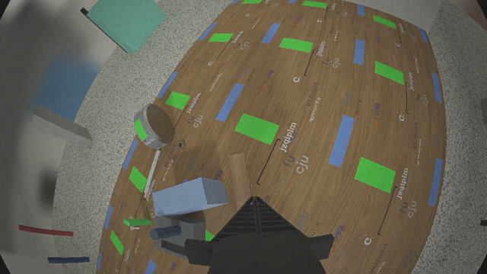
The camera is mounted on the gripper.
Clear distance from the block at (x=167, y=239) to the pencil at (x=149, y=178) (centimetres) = 6.8
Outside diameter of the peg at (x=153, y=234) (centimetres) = 1.6
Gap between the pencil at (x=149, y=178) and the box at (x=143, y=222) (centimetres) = 4.0
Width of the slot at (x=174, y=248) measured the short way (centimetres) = 1.5
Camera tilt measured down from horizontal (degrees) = 63
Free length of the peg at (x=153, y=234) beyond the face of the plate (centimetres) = 5.0
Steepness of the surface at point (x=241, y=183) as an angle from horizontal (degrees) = 0
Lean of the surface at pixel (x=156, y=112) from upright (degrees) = 0
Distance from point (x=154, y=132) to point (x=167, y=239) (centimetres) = 17.8
